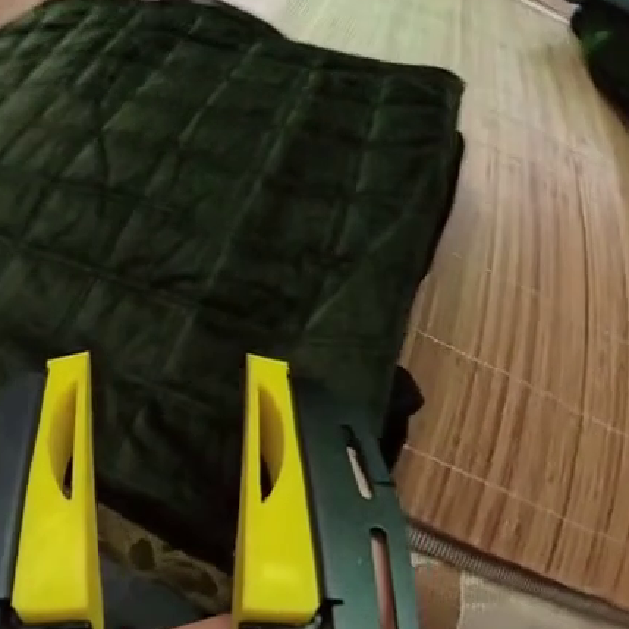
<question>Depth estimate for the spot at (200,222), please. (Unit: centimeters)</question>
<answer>The spot at (200,222) sits about 25.5 centimeters away.</answer>
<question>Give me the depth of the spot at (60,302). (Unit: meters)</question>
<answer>It's roughly 0.213 meters from the lens.</answer>
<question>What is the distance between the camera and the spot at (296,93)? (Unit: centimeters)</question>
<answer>I'd say 33.7 centimeters.</answer>
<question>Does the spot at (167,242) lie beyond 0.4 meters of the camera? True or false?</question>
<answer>False.</answer>
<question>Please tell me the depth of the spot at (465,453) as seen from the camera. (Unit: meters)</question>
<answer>Depth: 0.266 meters.</answer>
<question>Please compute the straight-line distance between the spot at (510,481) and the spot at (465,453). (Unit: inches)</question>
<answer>It comes to 1.6 inches.</answer>
